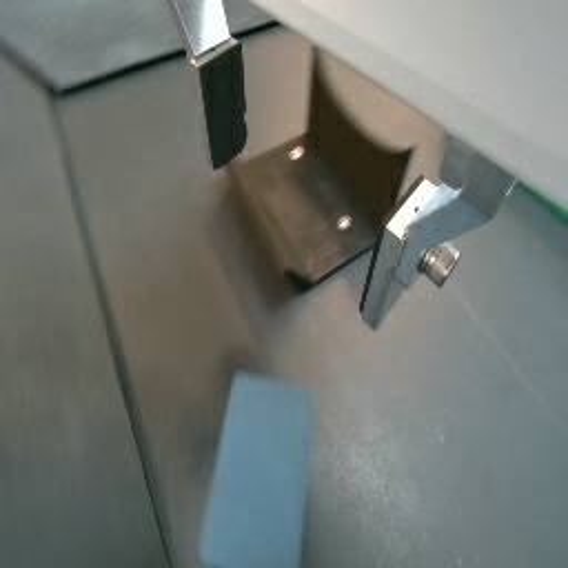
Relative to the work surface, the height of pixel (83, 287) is 1.7 cm.
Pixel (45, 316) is 3.7 cm above the work surface.
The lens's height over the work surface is 22.7 cm.
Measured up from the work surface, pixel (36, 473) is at 4.9 cm.
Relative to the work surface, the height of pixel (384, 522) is 0.0 cm.
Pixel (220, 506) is 10.0 cm above the work surface.
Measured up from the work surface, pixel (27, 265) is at 4.0 cm.
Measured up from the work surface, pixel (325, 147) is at 1.7 cm.
